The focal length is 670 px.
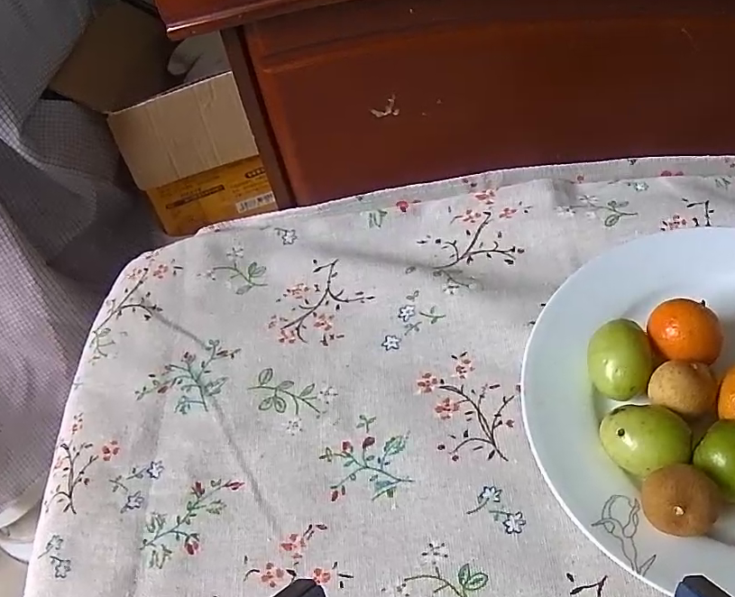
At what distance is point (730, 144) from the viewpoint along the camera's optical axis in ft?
1.144

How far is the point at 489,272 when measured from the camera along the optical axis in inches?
13.44

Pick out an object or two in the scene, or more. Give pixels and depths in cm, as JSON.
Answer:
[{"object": "cardboard box", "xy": [185, 152], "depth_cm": 49.8}, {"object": "brown wooden cabinet", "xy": [609, 65], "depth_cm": 32.1}, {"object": "floral tablecloth", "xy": [340, 436], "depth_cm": 29.0}]

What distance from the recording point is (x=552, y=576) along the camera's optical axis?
22.2 cm

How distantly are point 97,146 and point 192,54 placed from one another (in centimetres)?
18.3

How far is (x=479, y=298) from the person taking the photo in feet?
1.053

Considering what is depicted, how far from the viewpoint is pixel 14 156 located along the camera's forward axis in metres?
0.441

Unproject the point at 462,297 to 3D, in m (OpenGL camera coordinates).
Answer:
(0.046, 0.001, -0.324)

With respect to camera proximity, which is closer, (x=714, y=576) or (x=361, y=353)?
(x=714, y=576)

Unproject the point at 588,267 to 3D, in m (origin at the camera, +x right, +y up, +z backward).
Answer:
(0.104, 0.017, -0.308)

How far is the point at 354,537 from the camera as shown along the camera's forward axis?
0.836 feet

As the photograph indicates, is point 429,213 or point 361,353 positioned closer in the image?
point 361,353

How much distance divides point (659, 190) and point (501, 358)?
14.0 centimetres

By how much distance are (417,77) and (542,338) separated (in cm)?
15.0

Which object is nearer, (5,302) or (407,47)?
(407,47)

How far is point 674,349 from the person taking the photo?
25.1 centimetres

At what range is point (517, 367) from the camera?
29.3cm

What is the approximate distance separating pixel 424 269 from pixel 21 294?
32.5cm
